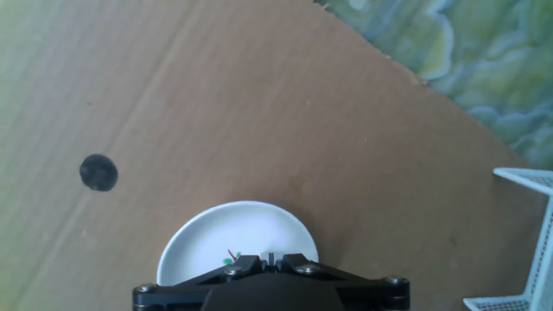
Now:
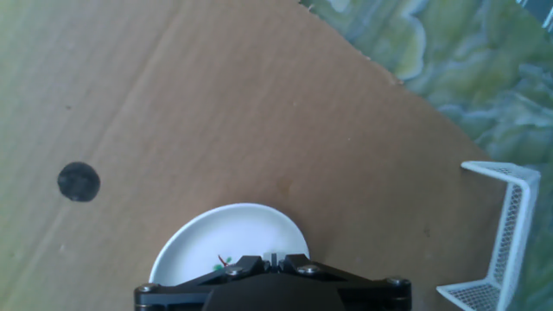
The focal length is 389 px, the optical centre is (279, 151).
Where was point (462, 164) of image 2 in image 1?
[495, 171]
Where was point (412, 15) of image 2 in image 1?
[439, 12]
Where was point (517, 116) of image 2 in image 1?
out of view
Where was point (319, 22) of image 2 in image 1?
[334, 20]
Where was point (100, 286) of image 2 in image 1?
[117, 271]
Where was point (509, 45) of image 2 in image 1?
[552, 43]
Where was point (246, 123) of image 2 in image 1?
[258, 121]
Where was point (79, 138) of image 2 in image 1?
[98, 132]
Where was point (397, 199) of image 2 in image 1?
[419, 205]
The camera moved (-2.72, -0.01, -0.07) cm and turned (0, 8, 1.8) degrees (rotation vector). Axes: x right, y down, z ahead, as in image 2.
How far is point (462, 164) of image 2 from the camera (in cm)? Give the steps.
Same point in image 1: (495, 171)
Lens distortion: small
Without the rotation = (495, 171) rotated by (0, -8, -1.8) degrees = (429, 164)
Shift in x = 429 - 462 = -33 px
Pixels from centre = 429 - 279 = 150 px
Depth = (focal length · move right - pixels from centre · move ahead) / shift = (389 · (-2.72) - 150 · (-0.07)) / (-33) = (-1058.08 - (-10.5)) / (-33) = -1047.58 / (-33) = 31.7 cm
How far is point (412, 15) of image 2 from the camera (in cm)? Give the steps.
Same point in image 1: (439, 12)
Lens distortion: small
Without the rotation = (439, 12) rotated by (0, -8, -1.8) degrees = (374, 14)
Shift in x = 374 - 412 = -38 px
Pixels from centre = 374 - 279 = 95 px
Depth = (focal length · move right - pixels from centre · move ahead) / shift = (389 · (-2.72) - 95 · (-0.07)) / (-38) = (-1058.08 - (-6.65)) / (-38) = -1051.43 / (-38) = 27.7 cm
